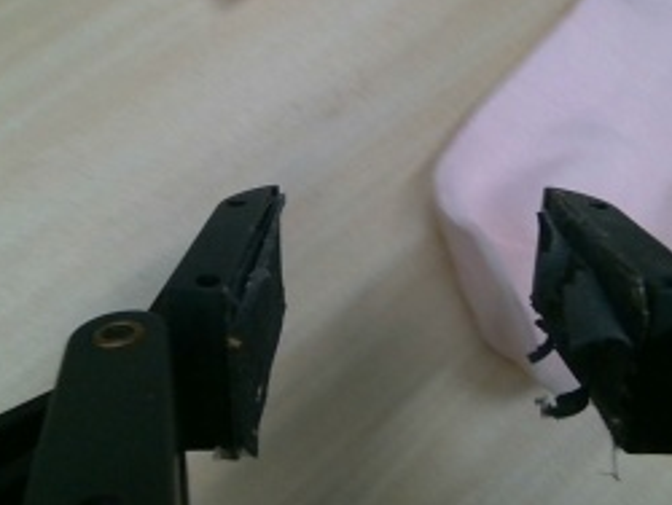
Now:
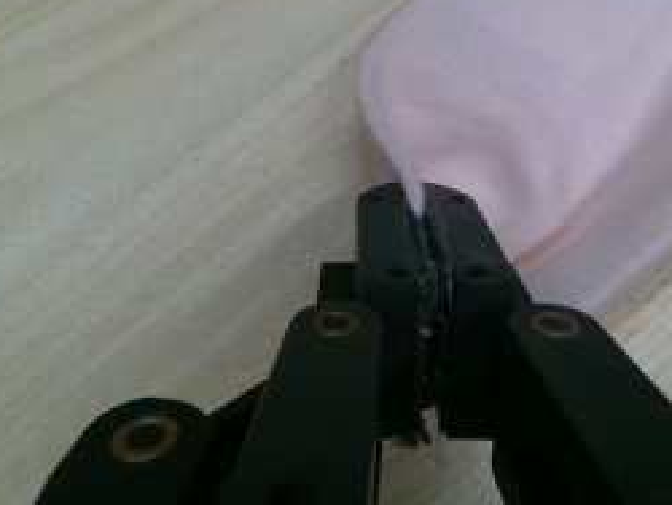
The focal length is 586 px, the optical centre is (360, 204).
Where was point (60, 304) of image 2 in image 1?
out of view
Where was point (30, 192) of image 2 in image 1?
out of view
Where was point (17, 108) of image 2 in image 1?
out of view
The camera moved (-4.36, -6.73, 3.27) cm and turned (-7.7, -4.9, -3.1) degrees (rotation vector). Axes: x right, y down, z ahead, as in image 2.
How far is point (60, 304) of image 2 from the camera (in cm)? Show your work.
Match in image 1: out of view, so can't triangulate
Estimated depth ≈ 11.0 cm
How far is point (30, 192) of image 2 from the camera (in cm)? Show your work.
Match in image 1: out of view, so can't triangulate
Estimated depth ≈ 11.5 cm
